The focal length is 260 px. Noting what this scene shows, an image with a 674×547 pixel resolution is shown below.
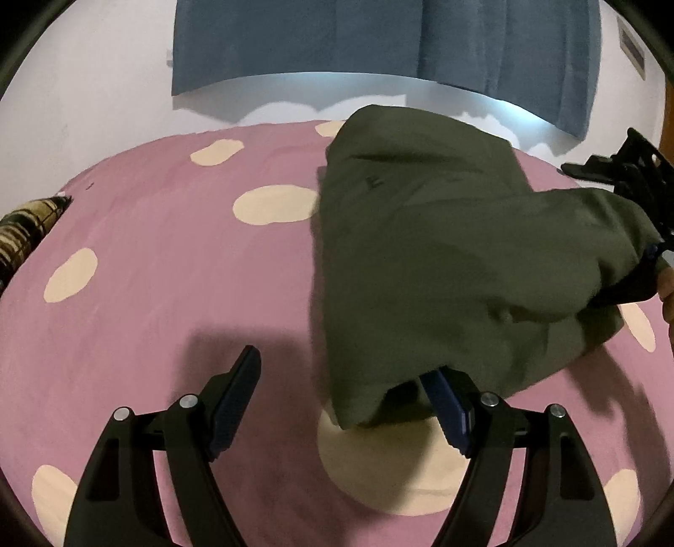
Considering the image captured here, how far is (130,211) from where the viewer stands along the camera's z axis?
281 millimetres

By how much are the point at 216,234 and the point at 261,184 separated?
11.4cm

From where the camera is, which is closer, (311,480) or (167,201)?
(311,480)

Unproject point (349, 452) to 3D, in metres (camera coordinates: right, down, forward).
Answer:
(0.006, 0.095, 0.119)

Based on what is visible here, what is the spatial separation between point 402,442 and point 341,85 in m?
0.822

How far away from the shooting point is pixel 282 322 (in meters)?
0.178

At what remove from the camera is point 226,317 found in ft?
0.586

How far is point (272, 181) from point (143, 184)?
25.7 centimetres

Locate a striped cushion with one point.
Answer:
(25,227)

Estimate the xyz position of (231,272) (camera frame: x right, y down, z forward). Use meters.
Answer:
(-0.094, -0.007, 0.210)

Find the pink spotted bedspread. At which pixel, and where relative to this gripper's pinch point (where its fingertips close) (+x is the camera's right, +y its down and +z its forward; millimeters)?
[168,274], offset (-160, -41, 74)

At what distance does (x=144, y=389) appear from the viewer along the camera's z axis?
129 millimetres

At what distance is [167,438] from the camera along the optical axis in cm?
4.9

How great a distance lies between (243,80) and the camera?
1.802 feet

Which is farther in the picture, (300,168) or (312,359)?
(300,168)

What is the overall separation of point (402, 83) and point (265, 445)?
87.5 centimetres

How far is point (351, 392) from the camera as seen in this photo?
0.360 feet

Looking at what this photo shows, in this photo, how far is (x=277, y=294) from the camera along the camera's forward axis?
0.196 m

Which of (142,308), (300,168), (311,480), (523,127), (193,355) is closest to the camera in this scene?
(311,480)
